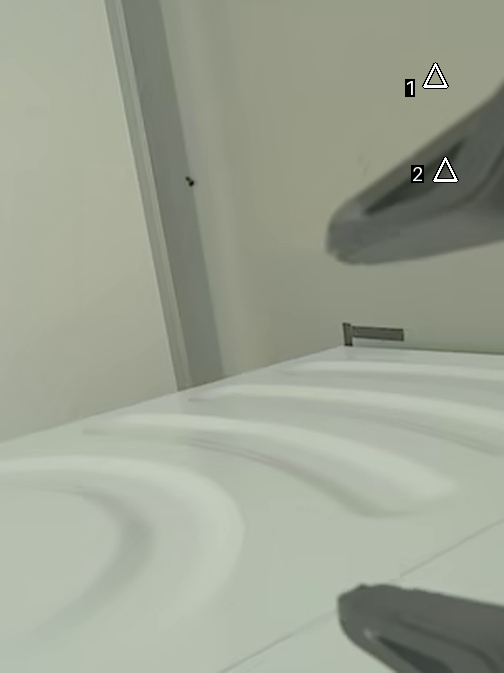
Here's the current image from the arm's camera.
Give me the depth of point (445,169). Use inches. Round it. roughly 4 inches
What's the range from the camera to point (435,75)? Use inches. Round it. roughly 26 inches
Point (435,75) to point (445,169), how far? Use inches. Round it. roughly 24 inches
